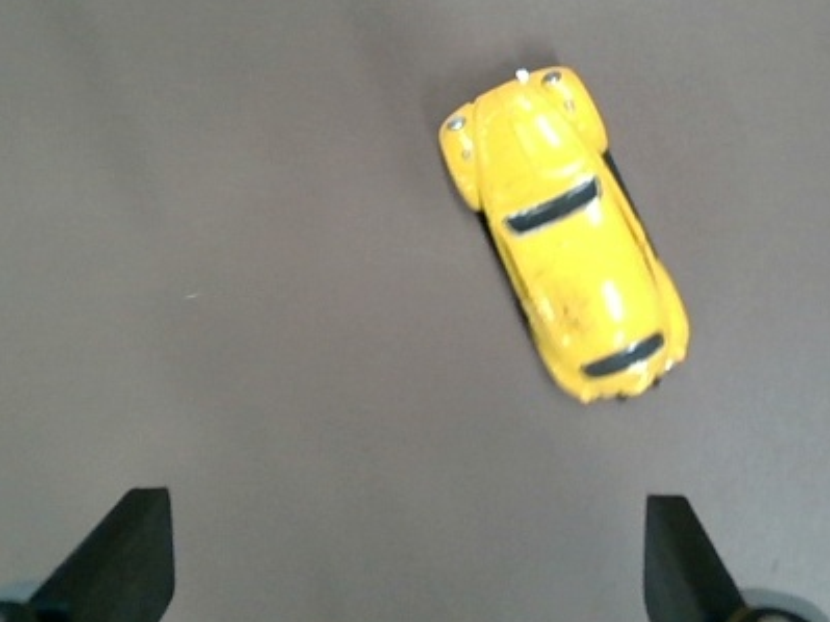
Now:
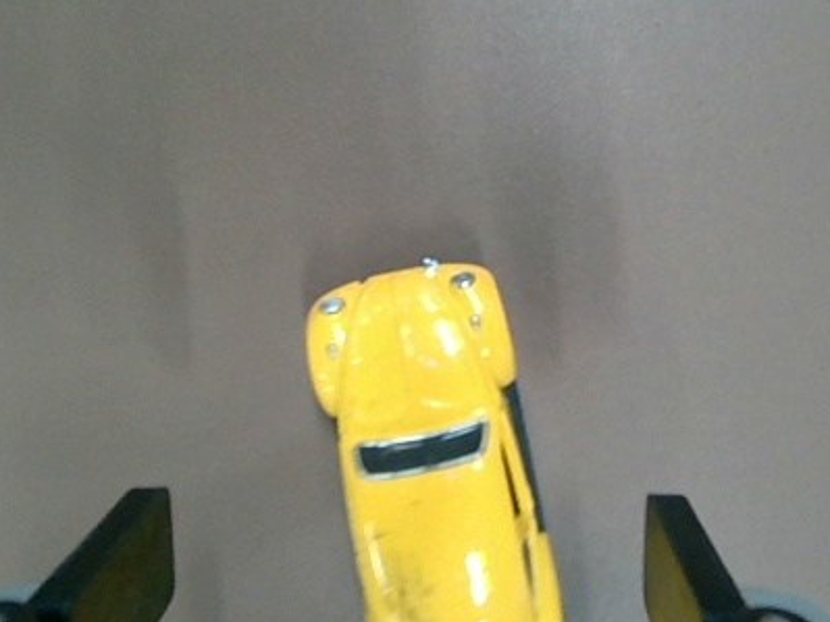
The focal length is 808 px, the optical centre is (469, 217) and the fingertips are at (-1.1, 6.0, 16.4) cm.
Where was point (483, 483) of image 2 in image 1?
[606, 220]
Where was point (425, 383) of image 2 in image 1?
[543, 160]
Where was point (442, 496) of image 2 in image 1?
[577, 235]
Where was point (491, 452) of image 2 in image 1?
[606, 198]
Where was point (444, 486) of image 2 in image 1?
[578, 227]
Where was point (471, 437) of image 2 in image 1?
[588, 191]
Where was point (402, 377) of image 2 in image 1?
[525, 161]
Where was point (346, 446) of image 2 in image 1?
[495, 221]
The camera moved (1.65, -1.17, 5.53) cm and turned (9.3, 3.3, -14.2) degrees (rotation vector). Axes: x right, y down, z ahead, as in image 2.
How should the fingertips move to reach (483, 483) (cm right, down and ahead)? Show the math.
Same point in image 1: (606, 220)
Lens distortion: small
Without the rotation = (606, 220) rotated by (-9.3, -3.3, 14.2) degrees = (540, 379)
Disparity in y = 379 - 483 = -104 px
Pixels from centre = 379 - 217 = 162 px
Depth = (focal length * move down - pixels from centre * move ahead) / disparity = (808 * (-1.17) - 162 * 5.53) / (-104) = (-945.36 - 895.86) / (-104) = -1841.22 / (-104) = 17.7 cm
Right of the camera = (x - centre x) * depth / focal length = (483 - 469) * 17.7 / 808 = 0.3 cm
Down from the camera = (y - centre y) * depth / focal length = (483 - 217) * 17.7 / 808 = 5.8 cm
From the fingertips = (right, down, depth) - fingertips = (0.3, 5.8, 17.7) - (-1.1, 6.0, 16.4) = (1.4, -0.2, 1.3) cm
Between the fingers? maybe
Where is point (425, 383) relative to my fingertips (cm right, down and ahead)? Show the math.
Same point in image 1: (543, 160)
Lens distortion: small
Without the rotation = (543, 160) rotated by (-9.3, -3.3, 14.2) degrees = (492, 304)
Disparity in y = 304 - 383 = -79 px
Pixels from centre = 304 - 217 = 87 px
Depth = (focal length * move down - pixels from centre * move ahead) / disparity = (808 * (-1.17) - 87 * 5.53) / (-79) = (-945.36 - 481.11) / (-79) = -1426.47 / (-79) = 18.1 cm
Right of the camera = (x - centre x) * depth / focal length = (425 - 469) * 18.1 / 808 = -1.0 cm
Down from the camera = (y - centre y) * depth / focal length = (383 - 217) * 18.1 / 808 = 3.7 cm
From the fingertips = (right, down, depth) - fingertips = (-1.0, 3.7, 18.1) - (-1.1, 6.0, 16.4) = (0.1, -2.3, 1.7) cm
Between the fingers? no
